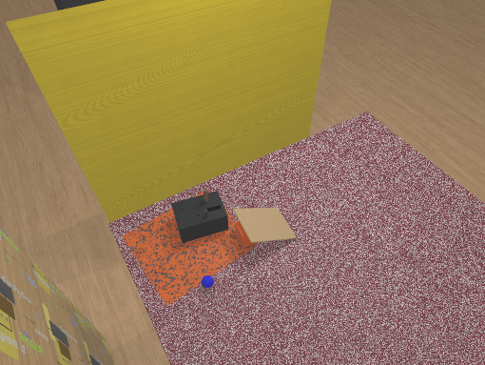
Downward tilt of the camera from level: 49°
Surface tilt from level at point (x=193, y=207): 0°
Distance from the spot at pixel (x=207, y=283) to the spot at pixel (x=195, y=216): 212 mm
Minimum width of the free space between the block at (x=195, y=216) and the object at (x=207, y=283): 146 mm
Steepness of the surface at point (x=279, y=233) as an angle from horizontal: 28°
